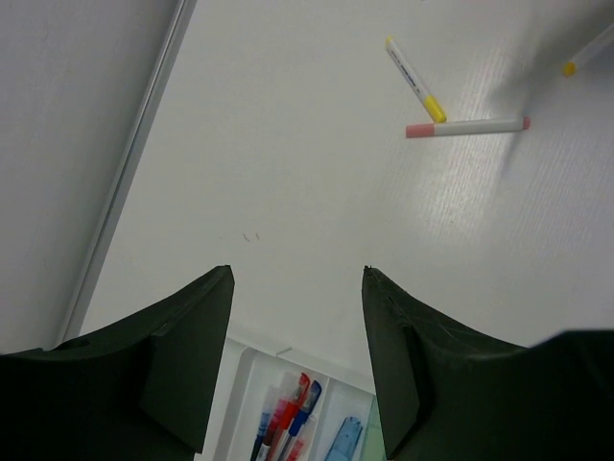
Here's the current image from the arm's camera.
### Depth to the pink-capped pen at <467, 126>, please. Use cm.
39.6 centimetres

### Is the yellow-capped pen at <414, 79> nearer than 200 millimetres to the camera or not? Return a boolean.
false

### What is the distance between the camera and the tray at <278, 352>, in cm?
40.6 centimetres

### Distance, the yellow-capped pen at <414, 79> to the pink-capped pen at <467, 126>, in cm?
8.2 centimetres

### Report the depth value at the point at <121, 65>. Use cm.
55.5 centimetres

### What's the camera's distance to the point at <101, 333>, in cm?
8.4 centimetres

